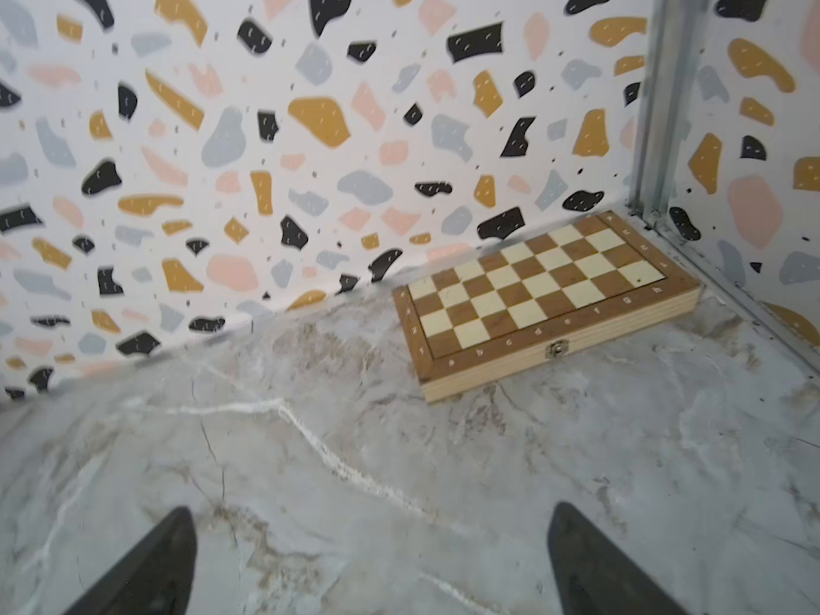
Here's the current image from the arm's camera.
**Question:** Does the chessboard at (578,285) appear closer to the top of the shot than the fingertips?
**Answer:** yes

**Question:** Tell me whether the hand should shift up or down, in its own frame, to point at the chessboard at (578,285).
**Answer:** down

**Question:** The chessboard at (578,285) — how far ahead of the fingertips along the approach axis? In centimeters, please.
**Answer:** ~26.2 centimeters

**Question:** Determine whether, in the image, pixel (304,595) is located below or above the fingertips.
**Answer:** below

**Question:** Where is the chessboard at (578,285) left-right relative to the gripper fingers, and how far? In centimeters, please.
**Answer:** 18.0 centimeters right

